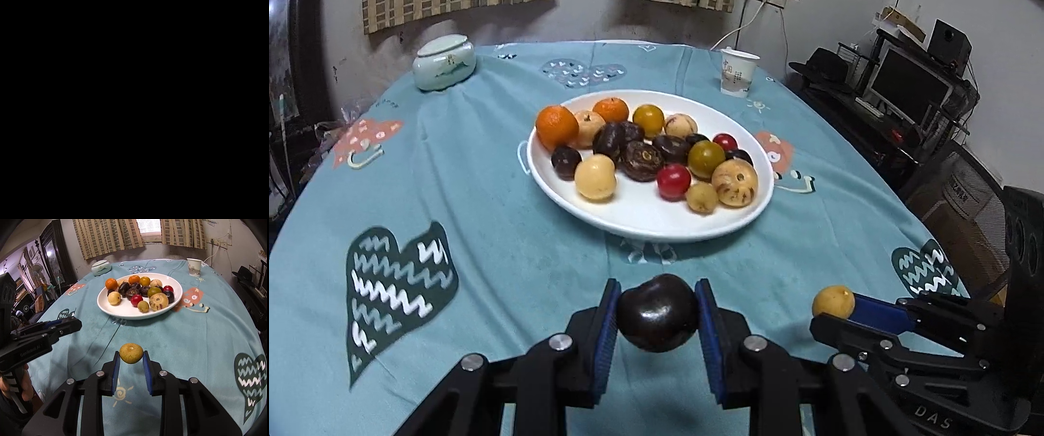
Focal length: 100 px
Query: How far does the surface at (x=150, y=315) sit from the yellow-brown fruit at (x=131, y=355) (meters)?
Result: 0.117
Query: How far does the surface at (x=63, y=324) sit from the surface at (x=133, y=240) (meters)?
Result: 1.139
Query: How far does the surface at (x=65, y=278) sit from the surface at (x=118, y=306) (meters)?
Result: 1.636
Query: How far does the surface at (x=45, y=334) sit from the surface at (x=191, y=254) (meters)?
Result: 1.282
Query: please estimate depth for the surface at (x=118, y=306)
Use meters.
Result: 0.289
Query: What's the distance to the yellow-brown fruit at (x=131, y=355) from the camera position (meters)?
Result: 0.106
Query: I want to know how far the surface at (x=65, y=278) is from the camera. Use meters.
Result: 1.278
